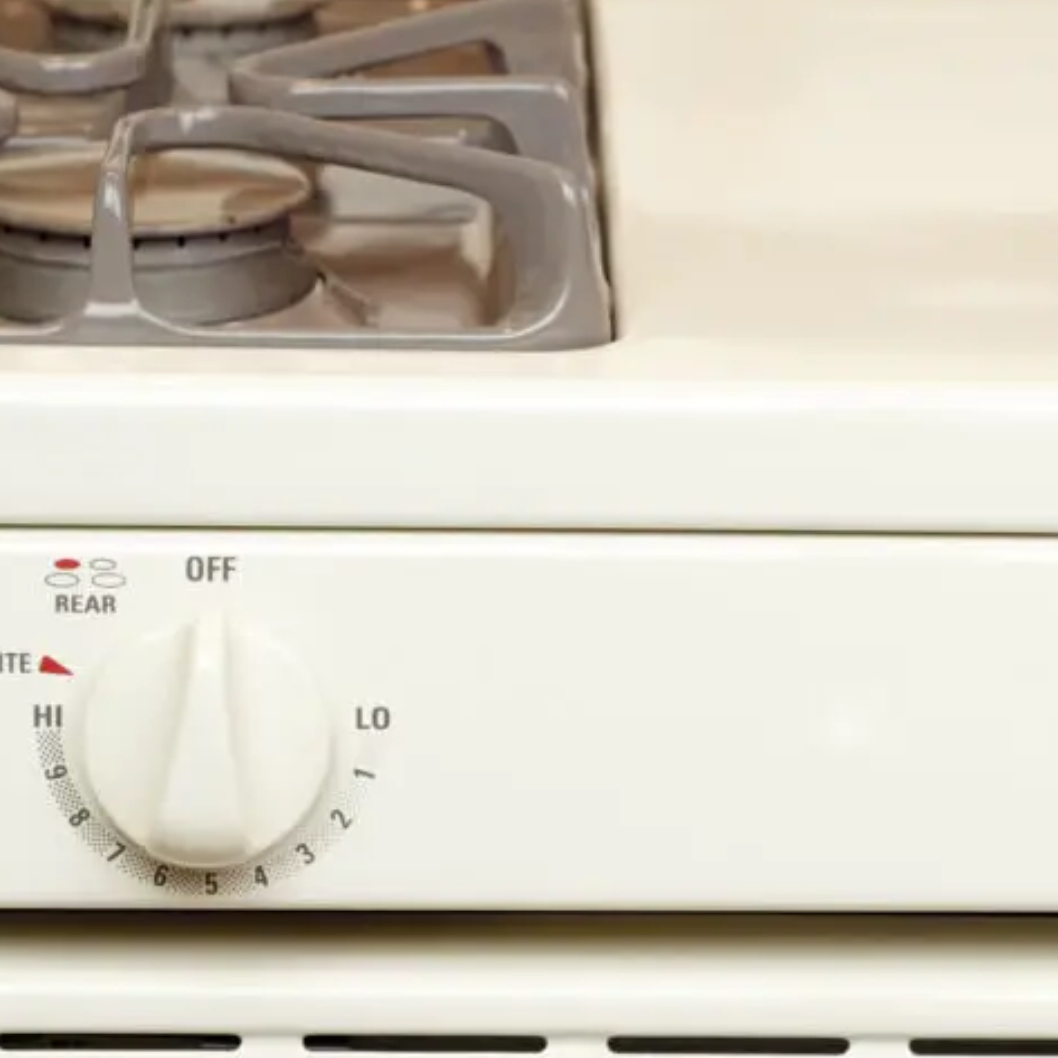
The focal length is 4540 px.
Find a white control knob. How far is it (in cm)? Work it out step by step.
Location: (204, 743)
Opposite edges: (72, 750), (332, 739)
Apparent span = √((332 - 72)² + (750 - 739)²) = 260 px
Real span ≈ 4.7 cm
Distance = focal length · real span / apparent span = 4540 · 4.7 / 260 = 82.1 cm
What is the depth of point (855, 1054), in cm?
86.2
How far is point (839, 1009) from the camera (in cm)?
85.6
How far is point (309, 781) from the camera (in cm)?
83.4
